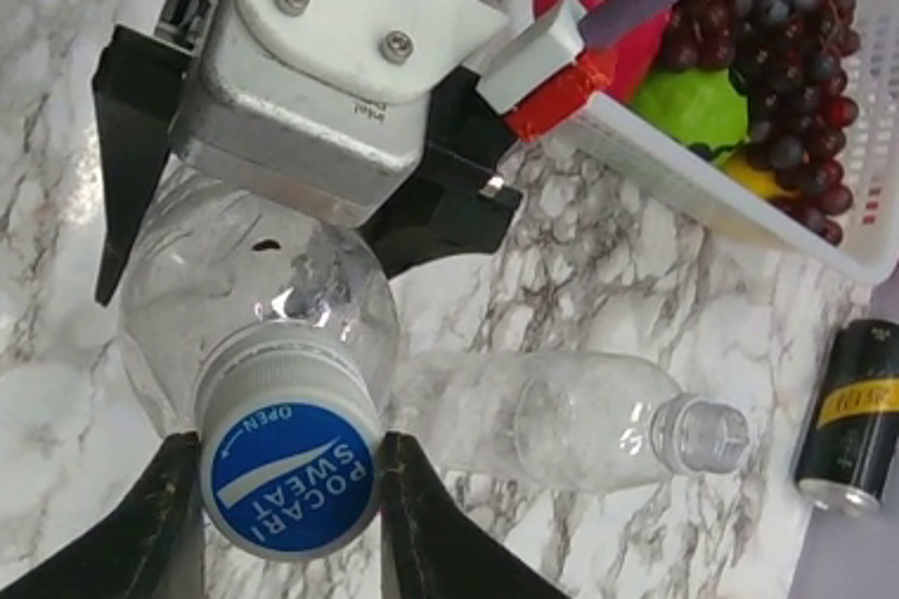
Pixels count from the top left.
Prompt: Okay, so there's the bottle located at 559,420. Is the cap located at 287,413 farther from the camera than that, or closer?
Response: closer

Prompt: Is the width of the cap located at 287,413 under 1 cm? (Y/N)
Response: N

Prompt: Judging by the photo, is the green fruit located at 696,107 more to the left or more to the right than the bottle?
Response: right

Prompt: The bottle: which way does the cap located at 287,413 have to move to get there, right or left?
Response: right

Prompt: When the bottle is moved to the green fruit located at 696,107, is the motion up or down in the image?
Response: up

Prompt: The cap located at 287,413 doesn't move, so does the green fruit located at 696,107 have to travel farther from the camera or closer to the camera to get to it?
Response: closer

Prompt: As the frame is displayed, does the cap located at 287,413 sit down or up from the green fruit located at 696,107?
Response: down

